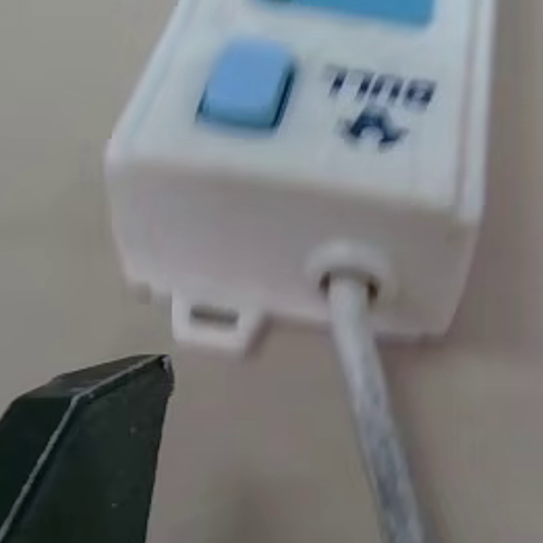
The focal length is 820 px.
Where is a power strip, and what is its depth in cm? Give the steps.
Position in the image: (301, 139)
Opposite edges: (147, 65), (488, 86)
Span in pixels = √((488 - 147)² + (86 - 65)²) = 342 px
True span ≈ 5.9 cm
Distance = focal length × true span / span in pixels = 820 × 5.9 / 342 = 14.1 cm
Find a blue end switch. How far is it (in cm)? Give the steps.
Position in the image: (249, 81)
Opposite edges: (211, 74), (288, 93)
Span in pixels = √((288 - 211)² + (93 - 74)²) = 79 px
True span ≈ 1.3 cm
Distance = focal length × true span / span in pixels = 820 × 1.3 / 79 = 13.5 cm
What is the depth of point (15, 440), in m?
0.070
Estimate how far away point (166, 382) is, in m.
0.105
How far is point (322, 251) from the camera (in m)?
0.134
